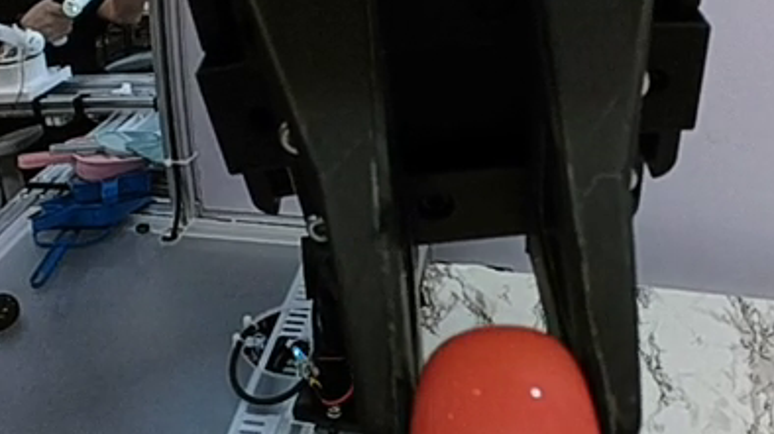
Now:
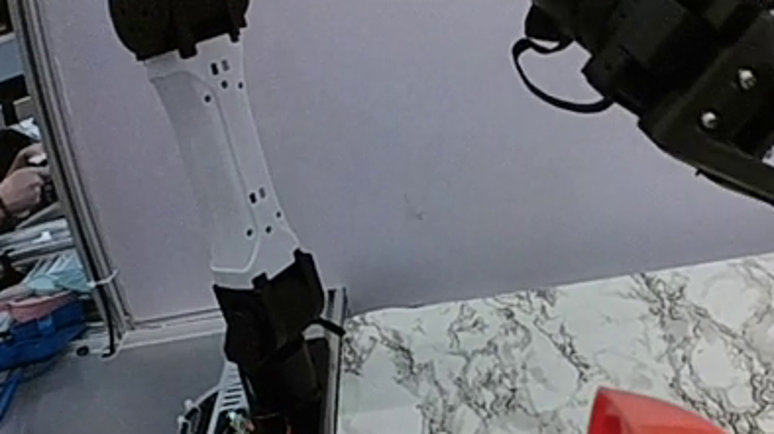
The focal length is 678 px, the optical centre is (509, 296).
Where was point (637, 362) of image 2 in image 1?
[720, 396]
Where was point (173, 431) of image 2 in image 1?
[226, 347]
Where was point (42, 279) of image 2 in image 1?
[113, 137]
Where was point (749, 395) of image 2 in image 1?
out of view
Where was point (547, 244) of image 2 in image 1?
[651, 239]
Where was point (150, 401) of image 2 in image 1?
[205, 305]
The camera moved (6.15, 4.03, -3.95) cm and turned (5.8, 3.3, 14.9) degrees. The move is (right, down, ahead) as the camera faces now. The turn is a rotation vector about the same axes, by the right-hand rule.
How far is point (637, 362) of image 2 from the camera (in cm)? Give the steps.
Match in image 1: (720, 396)
Lens distortion: too large to triangulate
Depth ≈ 63.4 cm
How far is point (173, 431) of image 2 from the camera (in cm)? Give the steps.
Match in image 1: (226, 347)
Lens distortion: too large to triangulate
Depth ≈ 58.8 cm
